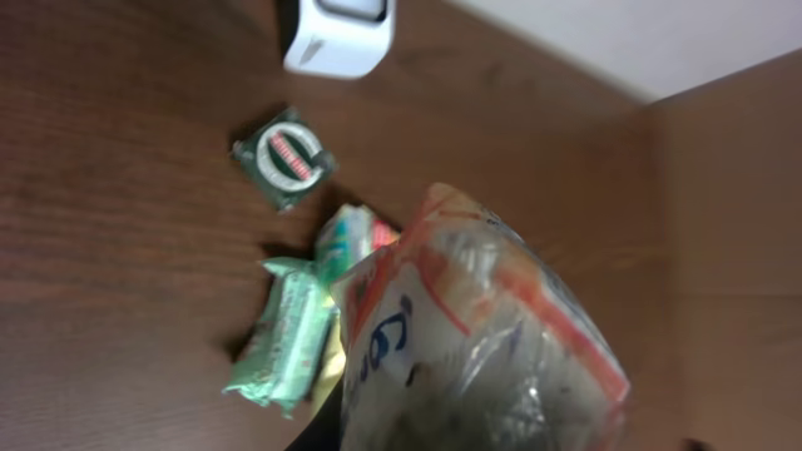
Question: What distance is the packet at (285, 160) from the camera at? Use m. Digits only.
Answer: 0.326

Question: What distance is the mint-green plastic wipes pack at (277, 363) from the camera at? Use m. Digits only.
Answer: 0.288

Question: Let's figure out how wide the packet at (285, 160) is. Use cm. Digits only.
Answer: 6.3

